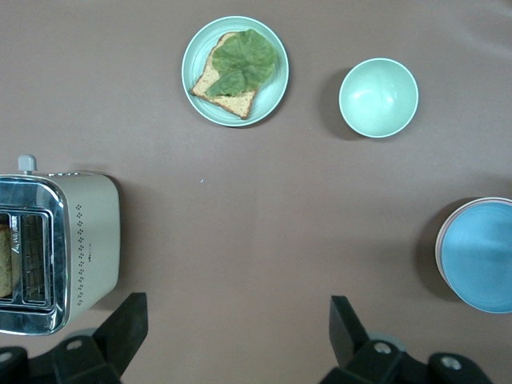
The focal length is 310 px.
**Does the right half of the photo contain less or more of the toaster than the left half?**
less

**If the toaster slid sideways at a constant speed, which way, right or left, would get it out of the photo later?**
right

